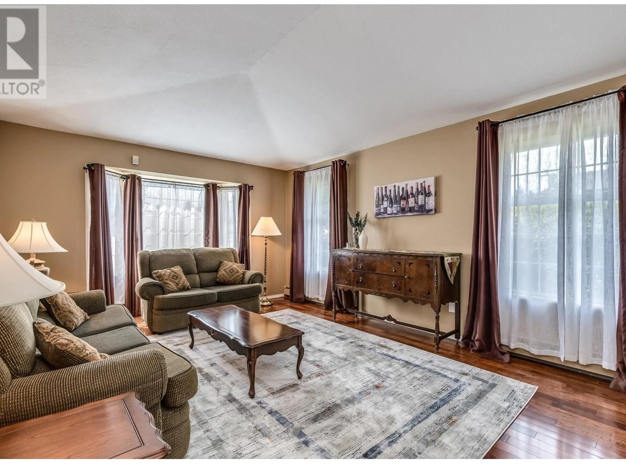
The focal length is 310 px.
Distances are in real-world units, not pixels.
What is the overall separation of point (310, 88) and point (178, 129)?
6.37 feet

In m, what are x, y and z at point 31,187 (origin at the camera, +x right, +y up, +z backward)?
(-3.43, 0.57, -3.73)

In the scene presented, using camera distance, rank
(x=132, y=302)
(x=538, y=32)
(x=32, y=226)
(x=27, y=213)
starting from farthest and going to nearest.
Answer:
(x=132, y=302) → (x=27, y=213) → (x=32, y=226) → (x=538, y=32)

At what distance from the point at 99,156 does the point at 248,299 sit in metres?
2.85

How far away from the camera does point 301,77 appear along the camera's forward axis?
11.2ft

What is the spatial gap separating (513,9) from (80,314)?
4.10 meters

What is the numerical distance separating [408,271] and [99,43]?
3.61 meters

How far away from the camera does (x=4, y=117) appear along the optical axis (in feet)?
11.4

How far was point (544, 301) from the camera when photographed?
3023mm

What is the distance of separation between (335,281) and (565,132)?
3037 millimetres

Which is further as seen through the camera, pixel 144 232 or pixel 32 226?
pixel 144 232

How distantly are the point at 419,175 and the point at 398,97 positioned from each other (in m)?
1.09

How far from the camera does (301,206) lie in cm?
575

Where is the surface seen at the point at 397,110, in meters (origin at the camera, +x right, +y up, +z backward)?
(0.97, 1.43, -3.60)

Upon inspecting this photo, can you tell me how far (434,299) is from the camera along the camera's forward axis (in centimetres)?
335

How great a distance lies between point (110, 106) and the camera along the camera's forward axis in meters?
3.56

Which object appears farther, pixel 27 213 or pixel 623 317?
pixel 27 213

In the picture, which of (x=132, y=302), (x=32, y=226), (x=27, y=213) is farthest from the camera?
(x=132, y=302)

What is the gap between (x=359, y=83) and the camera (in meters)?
3.28

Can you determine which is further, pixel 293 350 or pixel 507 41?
pixel 293 350

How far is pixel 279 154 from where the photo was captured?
5.37 m

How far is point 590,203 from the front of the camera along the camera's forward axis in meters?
2.73

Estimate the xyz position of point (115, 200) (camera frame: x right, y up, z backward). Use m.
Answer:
(-2.90, 0.50, -4.52)
